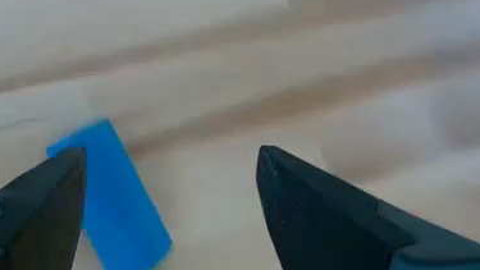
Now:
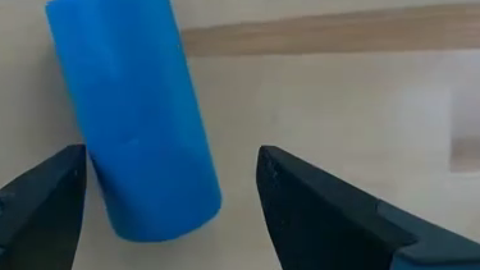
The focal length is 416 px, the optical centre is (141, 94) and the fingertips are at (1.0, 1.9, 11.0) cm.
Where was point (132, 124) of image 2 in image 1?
[104, 208]
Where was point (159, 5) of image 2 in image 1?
[111, 137]
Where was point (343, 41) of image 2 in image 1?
[233, 124]
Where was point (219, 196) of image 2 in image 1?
[166, 241]
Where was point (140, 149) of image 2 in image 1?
[111, 222]
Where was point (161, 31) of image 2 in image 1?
[115, 151]
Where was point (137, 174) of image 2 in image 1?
[112, 237]
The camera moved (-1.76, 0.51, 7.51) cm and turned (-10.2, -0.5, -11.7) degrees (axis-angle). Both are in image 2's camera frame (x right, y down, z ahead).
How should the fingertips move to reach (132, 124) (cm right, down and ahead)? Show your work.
Same point in image 1: (104, 208)
Lens distortion: small
Corrected for the turn = (104, 208) rotated by (10.2, 0.5, 11.7) degrees = (94, 123)
Parallax in x = 94 - 132 = -38 px
Pixels from centre = 94 - 141 = -47 px
Depth = (focal length * move right - pixels from centre * move ahead) / parallax = (416 * (-1.76) - (-47) * 7.51) / (-38) = (-732.16 - (-352.97)) / (-38) = -379.19 / (-38) = 10.0 cm
Right of the camera = (x - centre x) * depth / focal length = (132 - 141) * 10.0 / 416 = -0.2 cm
Down from the camera = (y - centre y) * depth / focal length = (124 - 94) * 10.0 / 416 = 0.7 cm
Offset = (right, down, depth) - fingertips = (-0.2, 0.7, 10.0) - (1.0, 1.9, 11.0) = (-1.2, -1.2, -1.0) cm
Between the fingers? maybe
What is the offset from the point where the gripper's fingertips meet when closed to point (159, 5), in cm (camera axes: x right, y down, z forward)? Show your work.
Same point in image 1: (111, 137)
Lens distortion: small
Corrected for the turn = (111, 137) rotated by (10.2, 0.5, 11.7) degrees = (114, 57)
Parallax in y = 57 - 5 = 52 px
Pixels from centre = 57 - 94 = -37 px
Depth = (focal length * move down - pixels from centre * move ahead) / parallax = (416 * 0.51 - (-37) * 7.51) / 52 = (212.16 - (-277.87)) / 52 = 490.03 / 52 = 9.4 cm
Right of the camera = (x - centre x) * depth / focal length = (159 - 141) * 9.4 / 416 = 0.4 cm
Down from the camera = (y - centre y) * depth / focal length = (5 - 94) * 9.4 / 416 = -2.0 cm
Offset = (right, down, depth) - fingertips = (0.4, -2.0, 9.4) - (1.0, 1.9, 11.0) = (-0.6, -3.9, -1.6) cm
Between the fingers? no
